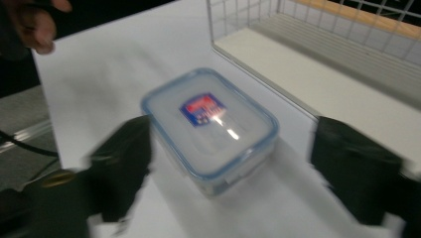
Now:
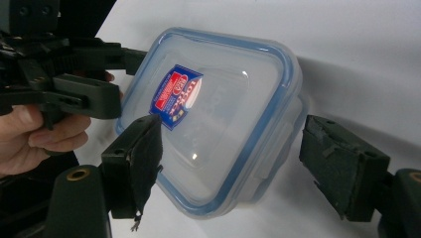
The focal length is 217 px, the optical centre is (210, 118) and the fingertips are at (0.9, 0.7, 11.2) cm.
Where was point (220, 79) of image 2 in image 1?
[237, 117]
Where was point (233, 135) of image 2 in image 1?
[233, 148]
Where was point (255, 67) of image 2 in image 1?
[258, 122]
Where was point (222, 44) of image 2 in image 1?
[244, 100]
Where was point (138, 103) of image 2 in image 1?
[169, 99]
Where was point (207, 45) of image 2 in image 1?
[234, 94]
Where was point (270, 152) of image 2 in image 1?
[248, 165]
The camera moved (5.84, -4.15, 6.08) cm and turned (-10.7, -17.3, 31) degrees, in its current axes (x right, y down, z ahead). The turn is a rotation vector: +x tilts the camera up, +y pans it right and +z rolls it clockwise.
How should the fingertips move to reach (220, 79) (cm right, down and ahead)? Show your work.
Match in image 1: (237, 117)
Lens distortion: small
Without the rotation = (237, 117) rotated by (10.7, 17.3, -31) degrees = (290, 42)
Shift in x = 290 - 220 = 70 px
Pixels from centre = 290 - 210 = 80 px
Depth = (focal length * move right - pixels from centre * move ahead) / shift = (217 * 5.84 - 80 * 6.08) / 70 = (1267.28 - 486.4) / 70 = 780.88 / 70 = 11.2 cm
Right of the camera = (x - centre x) * depth / focal length = (220 - 210) * 11.2 / 217 = 0.5 cm
Down from the camera = (y - centre y) * depth / focal length = (79 - 118) * 11.2 / 217 = -2.0 cm
From the fingertips = (right, down, depth) - fingertips = (0.5, -2.0, 11.2) - (0.9, 0.7, 11.2) = (-0.4, -2.7, 0.0) cm
If I closed now, would that point be between the fingertips? no
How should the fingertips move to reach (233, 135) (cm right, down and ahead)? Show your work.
Match in image 1: (233, 148)
Lens distortion: small
Without the rotation = (233, 148) rotated by (10.7, 17.3, -31) degrees = (303, 74)
Shift in x = 303 - 233 = 70 px
Pixels from centre = 303 - 210 = 93 px
Depth = (focal length * move right - pixels from centre * move ahead) / shift = (217 * 5.84 - 93 * 6.08) / 70 = (1267.28 - 565.44) / 70 = 701.84 / 70 = 10.0 cm
Right of the camera = (x - centre x) * depth / focal length = (233 - 210) * 10.0 / 217 = 1.1 cm
Down from the camera = (y - centre y) * depth / focal length = (135 - 118) * 10.0 / 217 = 0.8 cm
From the fingertips = (right, down, depth) - fingertips = (1.1, 0.8, 10.0) - (0.9, 0.7, 11.2) = (0.2, 0.1, -1.2) cm
If I closed now, would that point be between the fingertips? yes
